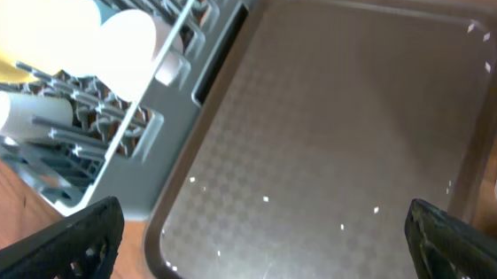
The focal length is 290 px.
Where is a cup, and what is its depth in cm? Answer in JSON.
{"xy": [10, 110], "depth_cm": 37.2}
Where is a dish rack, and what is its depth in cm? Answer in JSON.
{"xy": [108, 156], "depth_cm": 29.1}
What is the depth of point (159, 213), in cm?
35.6
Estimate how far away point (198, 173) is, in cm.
35.8
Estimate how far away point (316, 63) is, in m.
0.348
